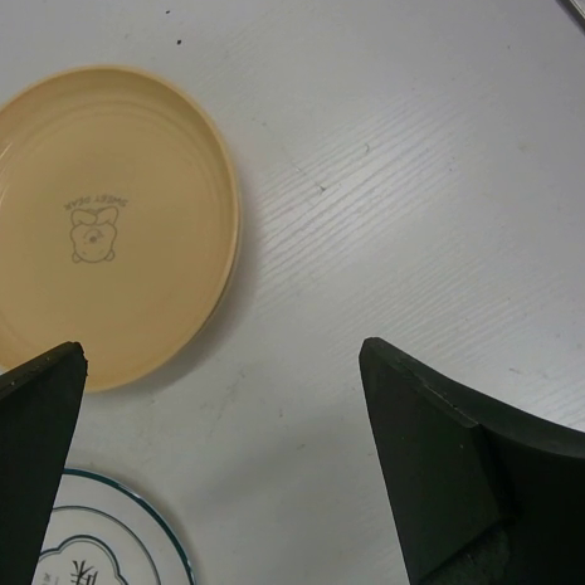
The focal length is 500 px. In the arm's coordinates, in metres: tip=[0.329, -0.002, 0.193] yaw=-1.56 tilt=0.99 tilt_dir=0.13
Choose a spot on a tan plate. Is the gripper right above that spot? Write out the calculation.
Tan plate: pixel (92, 220)
Spot straight below the gripper: (281, 343)
Error right in the image ≈ -0.115 m
Error up in the image ≈ 0.078 m
Image right, in the arm's axes = (cos(yaw), sin(yaw)) = (cos(-1.56), sin(-1.56)) = (0.011, -1.000)
Image up, in the arm's axes = (-sin(yaw), cos(yaw)) = (1.000, 0.011)
Move = error right · image right + error up · image up = -0.115 · (0.011, -1.000) + 0.078 · (1.000, 0.011) = (0.077, 0.116) m
Target = tip + move = (0.329, -0.002) + (0.077, 0.116) = (0.406, 0.114) m
Distance to move = √(0.077² + 0.116²) = 0.139 m
Lined up (within 0.02 m)? 0.139 ≥ 0.02, so no
